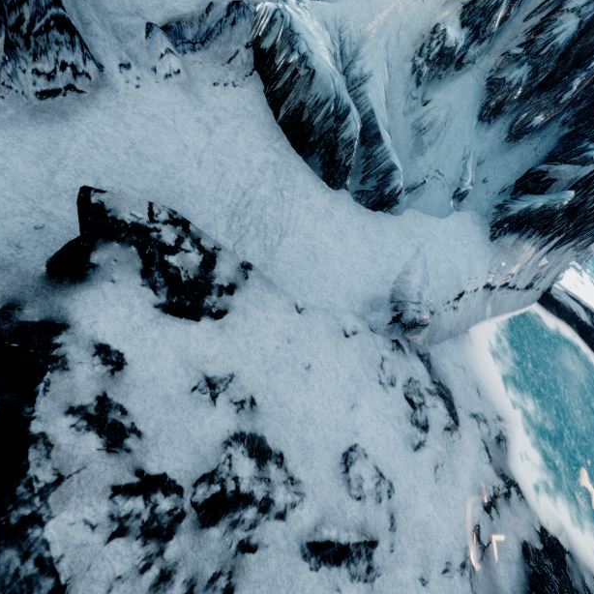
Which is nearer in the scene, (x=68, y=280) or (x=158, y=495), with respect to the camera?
(x=158, y=495)

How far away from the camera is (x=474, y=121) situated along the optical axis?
843cm

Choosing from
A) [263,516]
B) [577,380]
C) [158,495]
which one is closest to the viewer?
[158,495]

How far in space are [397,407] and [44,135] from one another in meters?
7.76

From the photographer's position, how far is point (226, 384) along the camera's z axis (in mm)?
4849

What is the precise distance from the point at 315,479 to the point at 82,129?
6600 mm

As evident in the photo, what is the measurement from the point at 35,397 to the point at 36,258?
6.48ft

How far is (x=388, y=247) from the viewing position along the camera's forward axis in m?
7.90

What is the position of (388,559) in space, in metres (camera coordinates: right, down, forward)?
(1.51, 4.34, 5.06)

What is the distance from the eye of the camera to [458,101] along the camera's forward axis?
7919 mm

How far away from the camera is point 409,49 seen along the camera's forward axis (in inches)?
284

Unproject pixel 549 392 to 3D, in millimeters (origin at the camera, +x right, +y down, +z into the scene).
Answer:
(9721, 3672, 11775)

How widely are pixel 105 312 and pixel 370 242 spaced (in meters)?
5.74

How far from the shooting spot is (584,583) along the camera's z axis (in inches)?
296

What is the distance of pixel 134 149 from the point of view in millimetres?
5170

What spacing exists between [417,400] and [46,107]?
28.0 feet

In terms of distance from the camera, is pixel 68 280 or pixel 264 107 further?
pixel 264 107

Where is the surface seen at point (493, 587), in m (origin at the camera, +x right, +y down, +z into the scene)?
(3.81, 5.63, 5.90)

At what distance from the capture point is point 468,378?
8.89 meters

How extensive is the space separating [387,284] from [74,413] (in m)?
6.48

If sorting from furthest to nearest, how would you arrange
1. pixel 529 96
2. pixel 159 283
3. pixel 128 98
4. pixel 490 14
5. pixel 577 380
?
pixel 577 380, pixel 529 96, pixel 490 14, pixel 128 98, pixel 159 283

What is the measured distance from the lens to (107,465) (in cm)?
352

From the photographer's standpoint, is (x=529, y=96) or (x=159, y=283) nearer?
(x=159, y=283)
